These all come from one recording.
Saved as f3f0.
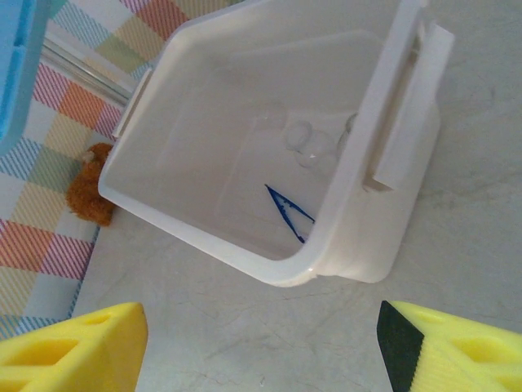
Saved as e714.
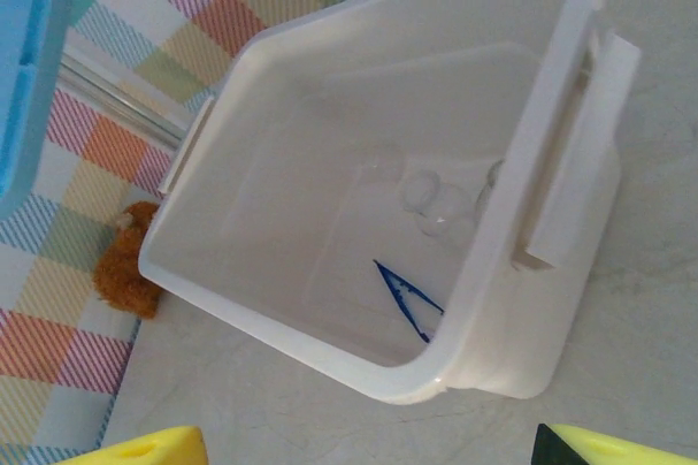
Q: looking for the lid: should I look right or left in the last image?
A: left
